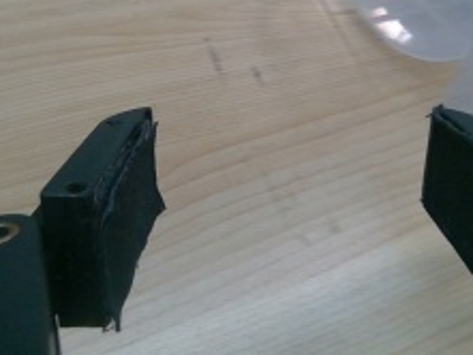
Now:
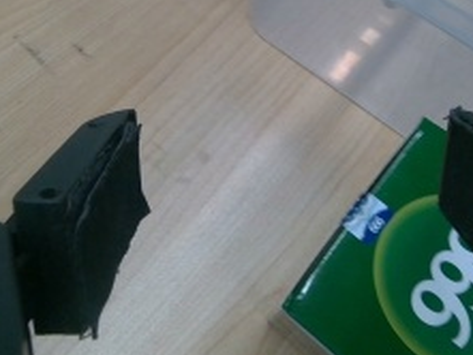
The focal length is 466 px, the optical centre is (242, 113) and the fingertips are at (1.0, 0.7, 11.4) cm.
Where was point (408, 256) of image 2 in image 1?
out of view
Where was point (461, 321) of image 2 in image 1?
out of view
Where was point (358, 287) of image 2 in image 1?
out of view
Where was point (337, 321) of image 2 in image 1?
out of view
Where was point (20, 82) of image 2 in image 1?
[192, 77]
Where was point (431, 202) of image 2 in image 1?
out of view
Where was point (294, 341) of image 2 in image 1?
out of view
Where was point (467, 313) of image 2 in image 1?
out of view
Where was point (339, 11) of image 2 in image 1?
out of view
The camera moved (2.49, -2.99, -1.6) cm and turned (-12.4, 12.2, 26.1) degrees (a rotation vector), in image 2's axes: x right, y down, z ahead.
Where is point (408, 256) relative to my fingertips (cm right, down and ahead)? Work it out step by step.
Same point in image 1: out of view, so can't triangulate
Estimated depth: about 14.6 cm
Right of the camera = (x - centre x) * depth / focal length = (408 - 242) * 14.6 / 466 = 5.2 cm
Down from the camera = (y - centre y) * depth / focal length = (256 - 113) * 14.6 / 466 = 4.5 cm
From the fingertips = (right, down, depth) - fingertips = (5.2, 4.5, 14.6) - (1.0, 0.7, 11.4) = (4.2, 3.8, 3.2) cm
Would the fingertips close on that exact spot? no
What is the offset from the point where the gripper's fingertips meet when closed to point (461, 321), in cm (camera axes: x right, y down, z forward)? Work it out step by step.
Same point in image 1: out of view, so can't triangulate
Estimated depth: about 13.8 cm
Right of the camera = (x - centre x) * depth / focal length = (461 - 242) * 13.8 / 466 = 6.5 cm
Down from the camera = (y - centre y) * depth / focal length = (321 - 113) * 13.8 / 466 = 6.2 cm
From the fingertips = (right, down, depth) - fingertips = (6.5, 6.2, 13.8) - (1.0, 0.7, 11.4) = (5.5, 5.5, 2.4) cm
Would the fingertips close on that exact spot? no
